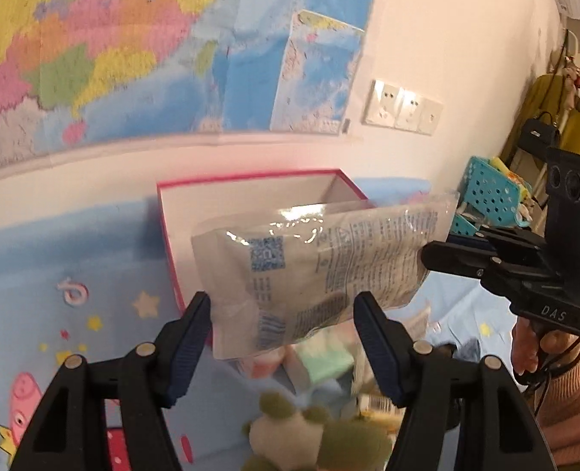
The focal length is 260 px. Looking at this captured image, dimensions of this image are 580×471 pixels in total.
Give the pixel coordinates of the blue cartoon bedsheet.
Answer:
[23,393]

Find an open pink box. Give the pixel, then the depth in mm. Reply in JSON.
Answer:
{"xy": [250, 179], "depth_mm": 351}

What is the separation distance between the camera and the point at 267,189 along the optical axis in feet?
1.242

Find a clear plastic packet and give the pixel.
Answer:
(314, 261)

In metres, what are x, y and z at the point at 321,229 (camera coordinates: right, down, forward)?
(0.012, -0.003, 0.104)

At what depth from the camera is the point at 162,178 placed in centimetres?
33.2

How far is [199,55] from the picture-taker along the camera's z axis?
0.245 metres

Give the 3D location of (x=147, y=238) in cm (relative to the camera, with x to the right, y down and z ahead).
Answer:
(-20.5, 0.4, 33.9)

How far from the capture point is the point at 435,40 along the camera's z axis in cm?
36.2

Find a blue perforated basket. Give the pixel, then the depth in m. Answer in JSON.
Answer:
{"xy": [490, 192], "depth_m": 0.700}

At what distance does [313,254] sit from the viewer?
10.6 cm

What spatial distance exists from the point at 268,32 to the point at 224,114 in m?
0.126

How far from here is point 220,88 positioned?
0.946ft

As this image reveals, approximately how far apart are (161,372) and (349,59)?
434mm

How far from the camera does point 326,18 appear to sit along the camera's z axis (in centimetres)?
27.2

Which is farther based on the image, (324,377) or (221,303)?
(324,377)

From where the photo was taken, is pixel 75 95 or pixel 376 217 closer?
pixel 376 217

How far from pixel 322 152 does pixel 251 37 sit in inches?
9.22

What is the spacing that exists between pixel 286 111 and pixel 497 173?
760 millimetres

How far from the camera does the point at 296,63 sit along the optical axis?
0.308 metres

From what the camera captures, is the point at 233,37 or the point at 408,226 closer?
the point at 408,226
